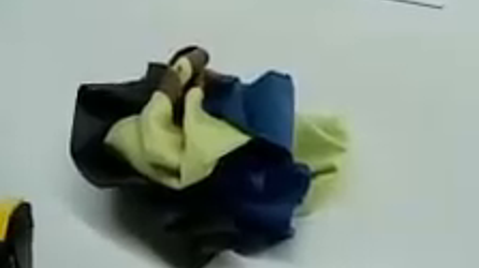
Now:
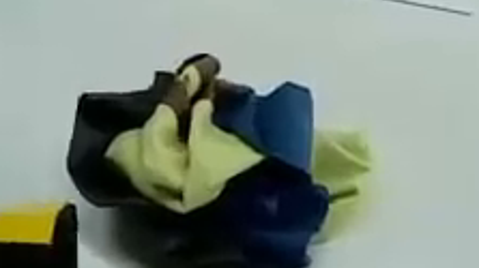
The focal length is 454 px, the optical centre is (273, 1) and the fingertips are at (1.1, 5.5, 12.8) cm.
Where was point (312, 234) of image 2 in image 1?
[295, 207]
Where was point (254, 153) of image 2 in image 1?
[242, 135]
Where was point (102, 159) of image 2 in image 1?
[101, 144]
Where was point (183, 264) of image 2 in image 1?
[180, 236]
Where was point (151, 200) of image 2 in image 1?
[149, 179]
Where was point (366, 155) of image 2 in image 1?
[343, 137]
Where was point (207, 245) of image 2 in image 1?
[202, 217]
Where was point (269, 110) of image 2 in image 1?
[254, 96]
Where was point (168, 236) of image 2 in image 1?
[166, 211]
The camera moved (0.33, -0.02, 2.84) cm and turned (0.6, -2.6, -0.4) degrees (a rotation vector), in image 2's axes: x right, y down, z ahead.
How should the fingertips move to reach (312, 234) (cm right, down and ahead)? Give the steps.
Same point in image 1: (295, 207)
Lens distortion: too large to triangulate
Depth by eye ≈ 23.9 cm
Right of the camera ≈ 2.3 cm
Down from the camera ≈ 13.6 cm
Offset = (right, down, depth) - fingertips = (2.3, 13.6, 23.9) - (1.1, 5.5, 12.8) = (1.2, 8.1, 11.1) cm
Between the fingers? no
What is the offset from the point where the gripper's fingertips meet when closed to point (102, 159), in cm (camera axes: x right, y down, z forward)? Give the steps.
Same point in image 1: (101, 144)
Lens distortion: large, but it mostly cancels out here
With the camera's turn undone = (101, 144) rotated by (-0.6, 2.6, 0.4) degrees = (123, 146)
Shift in x = 123 - 102 = 21 px
Pixels from centre = 123 - 273 = -150 px
Depth = (focal length * move right - pixels from centre * move ahead) / shift = (454 * 0.33 - (-150) * 2.84) / 21 = (149.82 - (-426)) / 21 = 575.82 / 21 = 27.4 cm
Right of the camera ≈ -11.4 cm
Down from the camera ≈ 10.5 cm
Offset = (right, down, depth) - fingertips = (-11.4, 10.5, 27.4) - (1.1, 5.5, 12.8) = (-12.5, 5.0, 14.6) cm
Between the fingers? no
